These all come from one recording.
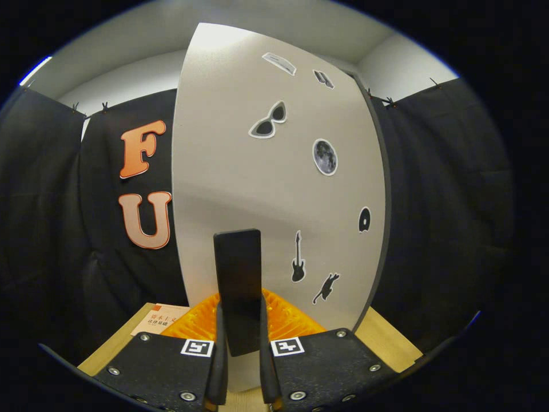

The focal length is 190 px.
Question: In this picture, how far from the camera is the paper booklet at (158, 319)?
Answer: 43.7 centimeters

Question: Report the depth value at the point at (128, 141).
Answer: 64.8 centimeters

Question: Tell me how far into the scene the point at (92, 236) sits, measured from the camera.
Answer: 58.4 centimeters

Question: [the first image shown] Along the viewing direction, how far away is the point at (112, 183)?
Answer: 64.3 centimeters

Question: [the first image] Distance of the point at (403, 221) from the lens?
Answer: 85.1 centimeters

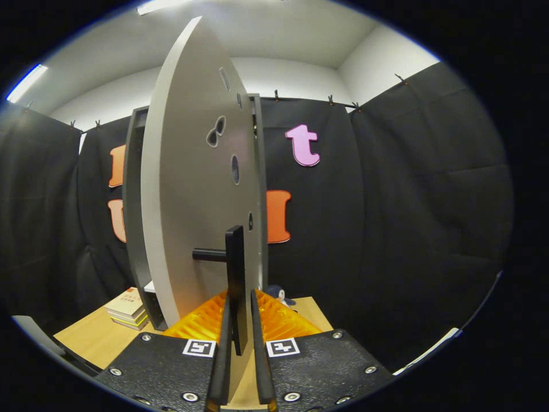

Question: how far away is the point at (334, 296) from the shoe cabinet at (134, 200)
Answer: 109.7 centimeters

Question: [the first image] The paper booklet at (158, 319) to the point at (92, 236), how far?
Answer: 59.9 centimeters

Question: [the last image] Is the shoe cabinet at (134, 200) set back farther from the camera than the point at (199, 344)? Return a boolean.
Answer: True

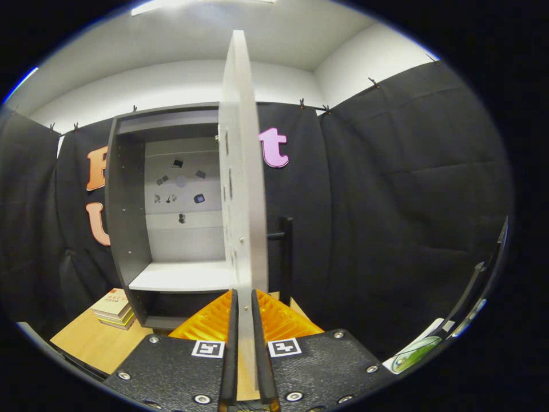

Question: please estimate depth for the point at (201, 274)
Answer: 53.9 centimeters

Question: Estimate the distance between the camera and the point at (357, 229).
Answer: 95.8 centimeters

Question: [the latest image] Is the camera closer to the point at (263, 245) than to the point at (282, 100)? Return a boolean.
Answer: True

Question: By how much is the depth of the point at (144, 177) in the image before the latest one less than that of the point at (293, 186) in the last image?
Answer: 90.6 centimeters

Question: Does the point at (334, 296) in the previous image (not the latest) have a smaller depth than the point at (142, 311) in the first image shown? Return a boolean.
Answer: False

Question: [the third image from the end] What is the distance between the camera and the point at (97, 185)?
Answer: 61.6 centimeters

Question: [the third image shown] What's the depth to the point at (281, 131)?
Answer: 98.9 centimeters

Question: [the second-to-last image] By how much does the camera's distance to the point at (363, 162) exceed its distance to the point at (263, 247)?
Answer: 55.8 centimeters

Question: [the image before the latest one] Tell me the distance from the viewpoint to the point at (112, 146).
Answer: 77.2 centimeters

